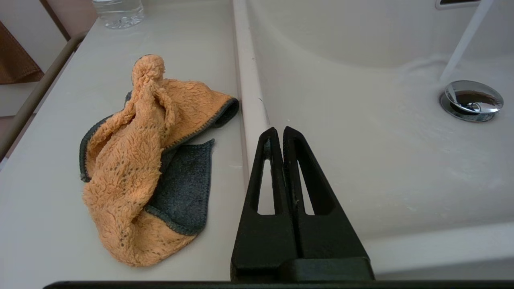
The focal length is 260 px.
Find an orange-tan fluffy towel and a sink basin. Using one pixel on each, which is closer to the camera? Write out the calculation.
Orange-tan fluffy towel: at (145, 174), depth ≈ 17.7 cm
Sink basin: at (343, 59), depth ≈ 37.8 cm
Compare the depths: 17.7 < 37.8
Closer: orange-tan fluffy towel
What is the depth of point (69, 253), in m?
0.185
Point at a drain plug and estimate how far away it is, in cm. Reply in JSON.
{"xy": [472, 101], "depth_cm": 31.1}
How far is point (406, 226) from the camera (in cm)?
22.6
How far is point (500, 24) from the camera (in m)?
0.352
